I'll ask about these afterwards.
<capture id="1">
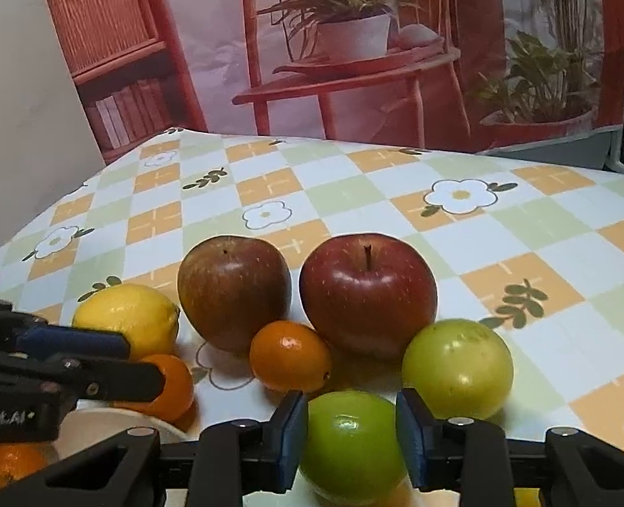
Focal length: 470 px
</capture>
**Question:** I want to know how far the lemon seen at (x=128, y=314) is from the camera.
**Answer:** about 0.240 m

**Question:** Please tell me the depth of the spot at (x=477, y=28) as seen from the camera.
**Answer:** about 0.863 m

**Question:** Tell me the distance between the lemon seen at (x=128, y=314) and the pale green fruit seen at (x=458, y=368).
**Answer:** about 0.169 m

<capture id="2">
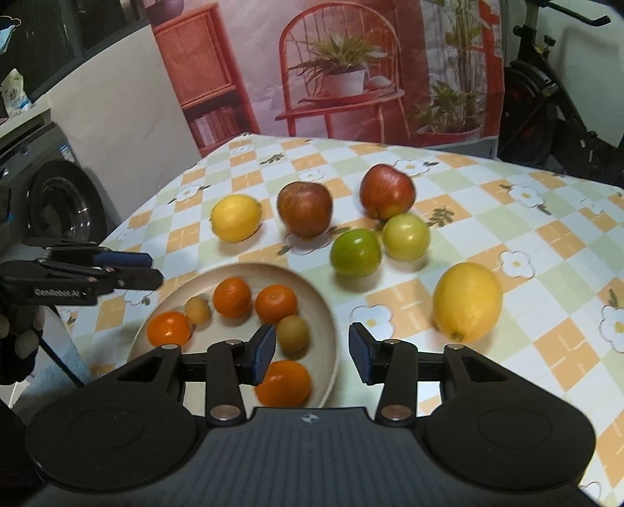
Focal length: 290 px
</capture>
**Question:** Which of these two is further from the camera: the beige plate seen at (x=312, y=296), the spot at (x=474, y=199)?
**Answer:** the spot at (x=474, y=199)

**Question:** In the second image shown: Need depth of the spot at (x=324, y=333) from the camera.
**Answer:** about 0.223 m

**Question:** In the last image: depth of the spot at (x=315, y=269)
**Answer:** about 0.301 m

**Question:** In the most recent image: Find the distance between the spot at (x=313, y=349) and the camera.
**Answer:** about 0.226 m

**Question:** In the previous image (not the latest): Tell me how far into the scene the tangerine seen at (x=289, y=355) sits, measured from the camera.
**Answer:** about 0.217 m

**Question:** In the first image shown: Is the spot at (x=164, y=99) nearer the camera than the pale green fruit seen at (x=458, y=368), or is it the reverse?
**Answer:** the pale green fruit seen at (x=458, y=368)

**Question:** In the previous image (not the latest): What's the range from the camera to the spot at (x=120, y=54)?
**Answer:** about 0.752 m

